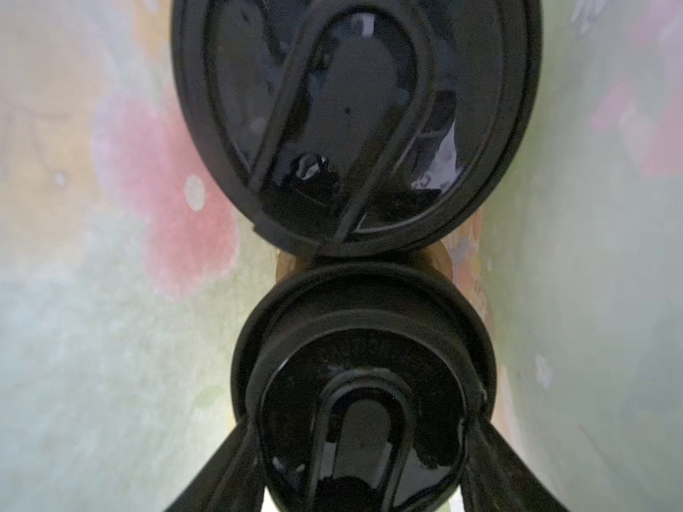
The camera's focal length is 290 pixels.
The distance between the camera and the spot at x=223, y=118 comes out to 7.1 centimetres.
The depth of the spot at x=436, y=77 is 6.2 centimetres.
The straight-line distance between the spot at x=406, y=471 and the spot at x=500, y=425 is 14.2 centimetres.
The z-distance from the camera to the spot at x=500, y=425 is 18.3 centimetres.
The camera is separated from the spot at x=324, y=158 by 7.1 centimetres.
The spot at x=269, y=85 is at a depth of 6.6 centimetres.
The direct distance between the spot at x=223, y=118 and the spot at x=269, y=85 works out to 1.4 centimetres.
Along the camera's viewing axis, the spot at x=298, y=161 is 7.2 centimetres out.
